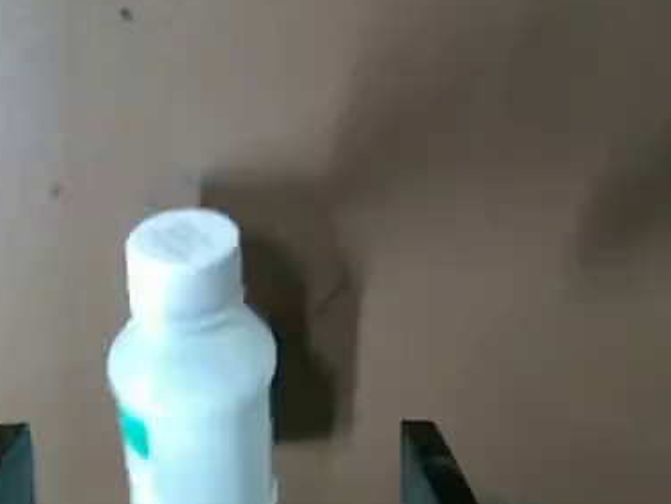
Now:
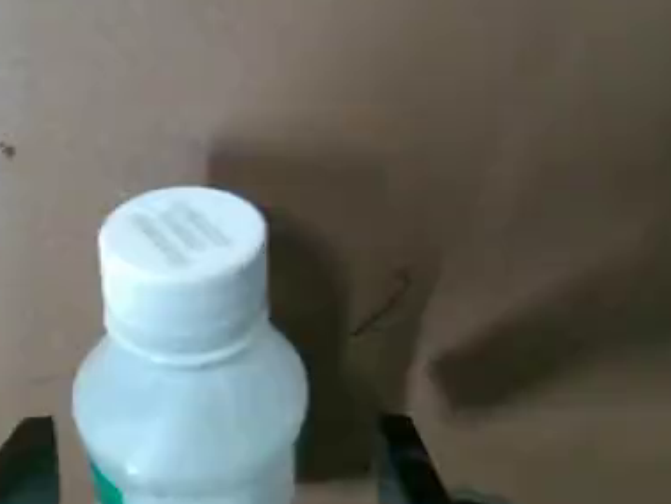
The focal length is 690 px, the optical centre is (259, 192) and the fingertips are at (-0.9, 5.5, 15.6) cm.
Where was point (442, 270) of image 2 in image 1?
[372, 265]
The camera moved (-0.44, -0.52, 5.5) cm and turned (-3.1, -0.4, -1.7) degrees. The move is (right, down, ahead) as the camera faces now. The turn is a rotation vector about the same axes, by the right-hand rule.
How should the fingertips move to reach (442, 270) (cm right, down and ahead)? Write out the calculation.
In image 1: (372, 265)
Lens distortion: small
Without the rotation = (372, 265) rotated by (3.1, 0.4, 1.7) degrees = (375, 231)
Shift in x = 375 - 442 = -67 px
Pixels from centre = 375 - 259 = 116 px
Depth = (focal length · move right - pixels from centre · move ahead) / shift = (690 · (-0.44) - 116 · 5.5) / (-67) = (-303.6 - 638) / (-67) = -941.6 / (-67) = 14.1 cm
Right of the camera = (x - centre x) · depth / focal length = (442 - 259) · 14.1 / 690 = 3.7 cm
Down from the camera = (y - centre y) · depth / focal length = (270 - 192) · 14.1 / 690 = 1.6 cm
From the fingertips = (right, down, depth) - fingertips = (3.7, 1.6, 14.1) - (-0.9, 5.5, 15.6) = (4.6, -3.9, -1.5) cm
Between the fingers? no
